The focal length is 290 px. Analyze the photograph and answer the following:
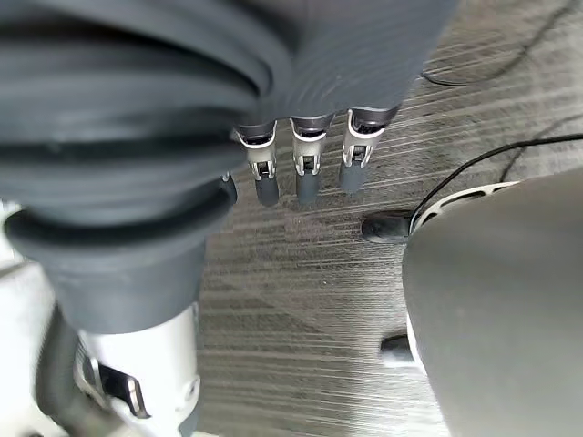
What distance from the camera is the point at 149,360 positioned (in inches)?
2.83

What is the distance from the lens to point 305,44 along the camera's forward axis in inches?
2.50

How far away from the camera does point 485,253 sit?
107mm

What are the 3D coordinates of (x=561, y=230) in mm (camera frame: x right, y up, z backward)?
(88, 1, -89)

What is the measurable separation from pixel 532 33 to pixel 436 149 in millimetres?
236

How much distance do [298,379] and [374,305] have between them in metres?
0.283

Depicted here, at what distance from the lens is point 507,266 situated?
0.323ft

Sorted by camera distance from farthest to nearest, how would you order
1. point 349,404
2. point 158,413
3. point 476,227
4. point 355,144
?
point 349,404, point 355,144, point 476,227, point 158,413

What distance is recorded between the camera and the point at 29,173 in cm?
5.0

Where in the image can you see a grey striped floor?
(301, 301)

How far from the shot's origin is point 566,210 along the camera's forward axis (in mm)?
91

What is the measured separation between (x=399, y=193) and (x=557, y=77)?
0.312 m

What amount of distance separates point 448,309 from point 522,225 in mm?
41

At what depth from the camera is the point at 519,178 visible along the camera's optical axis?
52.1cm

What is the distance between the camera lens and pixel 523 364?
9.0cm

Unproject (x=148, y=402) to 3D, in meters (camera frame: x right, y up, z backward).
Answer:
(-0.033, -0.042, -0.073)

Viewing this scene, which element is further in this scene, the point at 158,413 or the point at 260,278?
the point at 260,278

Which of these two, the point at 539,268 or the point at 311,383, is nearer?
the point at 539,268
